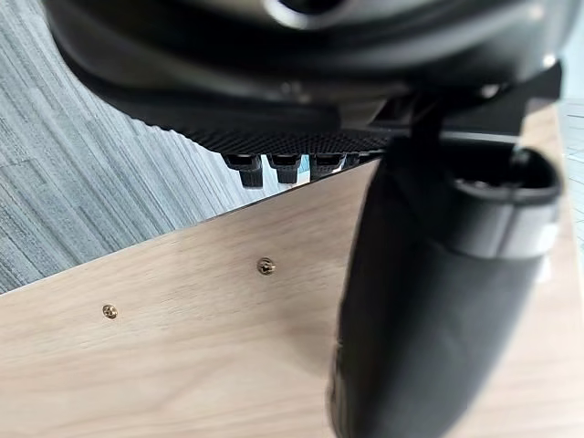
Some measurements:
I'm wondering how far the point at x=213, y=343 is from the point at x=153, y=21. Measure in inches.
Around 5.7 in, point to point.
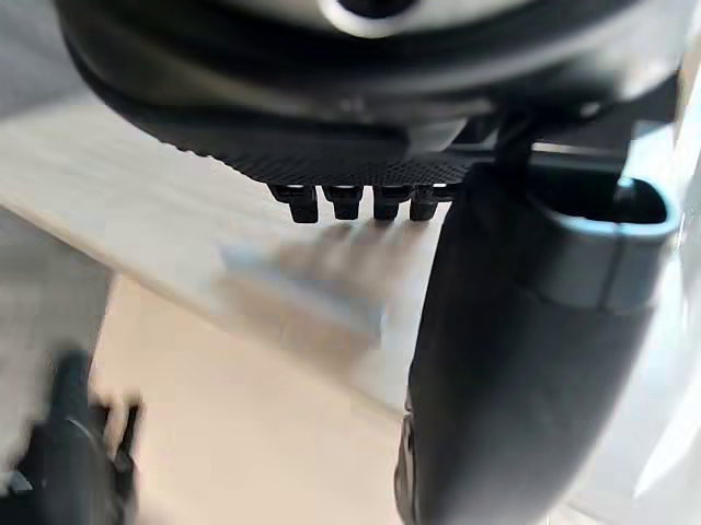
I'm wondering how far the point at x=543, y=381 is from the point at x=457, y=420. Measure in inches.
Around 0.6 in, point to point.
